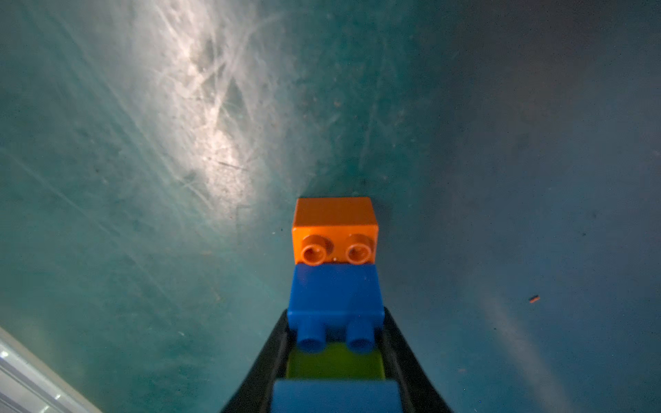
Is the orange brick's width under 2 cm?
No.
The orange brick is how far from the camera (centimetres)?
The orange brick is at a depth of 8.5 cm.
